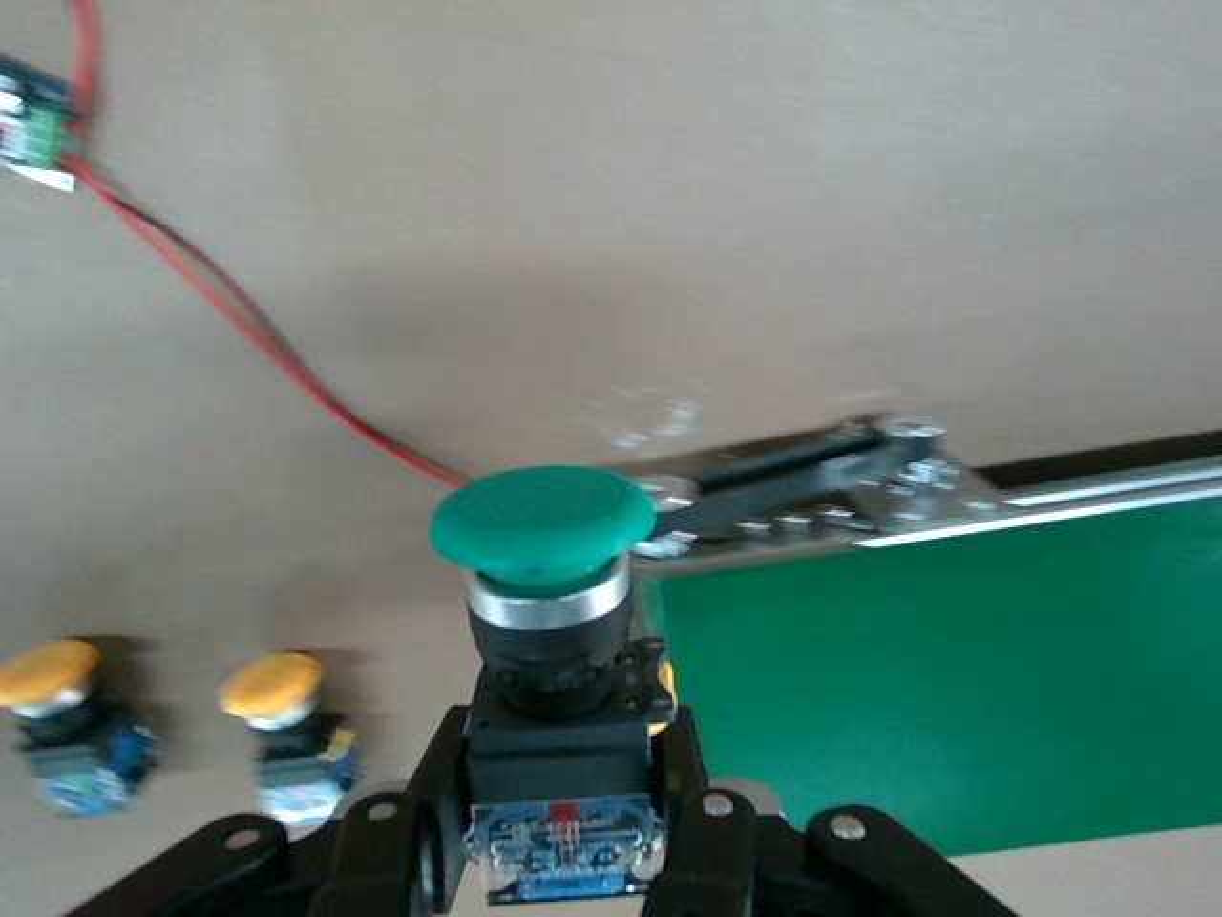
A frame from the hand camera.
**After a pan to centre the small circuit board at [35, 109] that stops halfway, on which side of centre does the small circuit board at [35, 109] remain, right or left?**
left

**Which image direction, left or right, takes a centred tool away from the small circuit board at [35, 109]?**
right

